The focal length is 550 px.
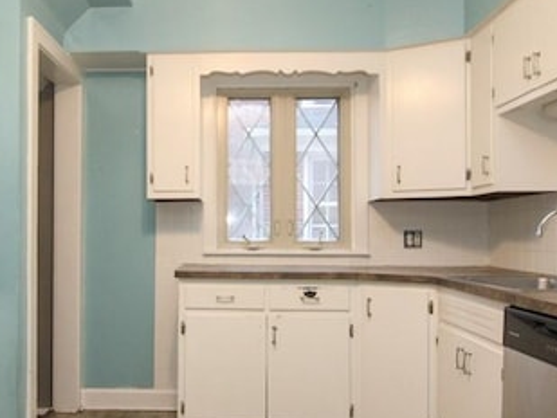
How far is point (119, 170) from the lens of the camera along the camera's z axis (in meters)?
3.55

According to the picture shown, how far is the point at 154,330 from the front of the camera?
350cm

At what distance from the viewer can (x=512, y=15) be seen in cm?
272

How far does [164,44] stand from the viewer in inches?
129

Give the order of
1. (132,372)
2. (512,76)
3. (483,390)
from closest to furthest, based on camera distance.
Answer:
(483,390)
(512,76)
(132,372)

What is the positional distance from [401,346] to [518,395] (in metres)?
0.92

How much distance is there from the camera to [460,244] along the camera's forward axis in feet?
11.7

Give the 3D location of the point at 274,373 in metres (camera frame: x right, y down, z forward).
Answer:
(-0.03, 0.87, 2.90)

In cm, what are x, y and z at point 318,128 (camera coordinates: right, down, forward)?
(24, -51, 371)

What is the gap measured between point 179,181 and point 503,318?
1857 mm

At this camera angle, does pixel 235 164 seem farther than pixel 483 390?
Yes

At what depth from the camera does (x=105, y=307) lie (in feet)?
11.5

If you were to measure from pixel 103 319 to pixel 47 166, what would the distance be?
1062 mm

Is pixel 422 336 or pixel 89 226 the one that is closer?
pixel 422 336

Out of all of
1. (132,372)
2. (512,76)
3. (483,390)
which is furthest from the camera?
(132,372)

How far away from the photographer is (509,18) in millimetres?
2760

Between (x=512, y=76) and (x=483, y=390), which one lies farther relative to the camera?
(x=512, y=76)

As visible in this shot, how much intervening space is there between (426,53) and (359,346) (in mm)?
1655

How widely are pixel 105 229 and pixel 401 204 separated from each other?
1885mm

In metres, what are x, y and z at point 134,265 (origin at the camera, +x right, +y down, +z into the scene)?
(-0.95, 0.37, 3.52)

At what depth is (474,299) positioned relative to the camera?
2373mm

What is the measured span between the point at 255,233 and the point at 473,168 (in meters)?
1.32

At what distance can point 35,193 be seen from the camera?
8.51 ft
